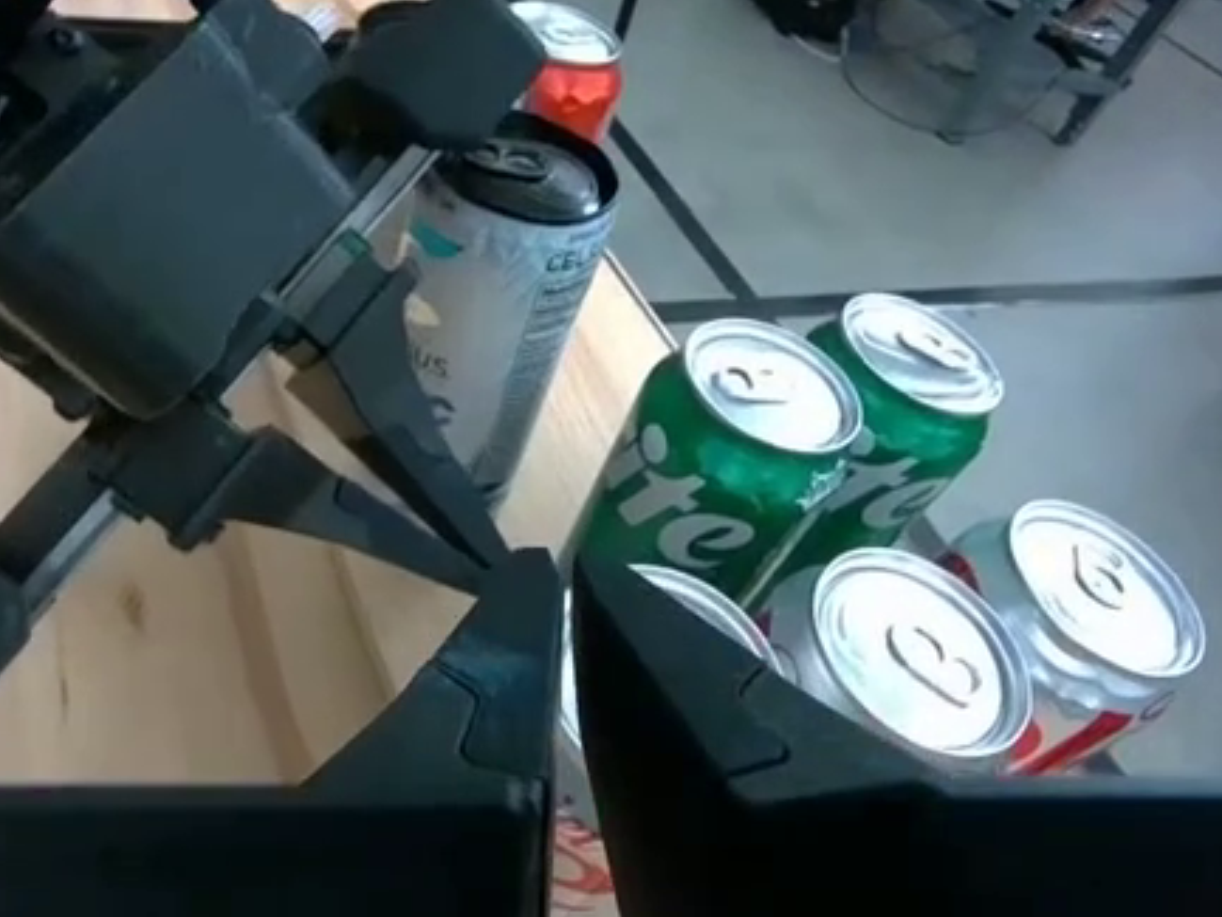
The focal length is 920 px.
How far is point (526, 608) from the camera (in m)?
0.087
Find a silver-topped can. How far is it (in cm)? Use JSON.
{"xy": [1087, 599], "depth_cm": 23.6}
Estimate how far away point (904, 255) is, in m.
2.418
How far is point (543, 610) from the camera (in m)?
0.086
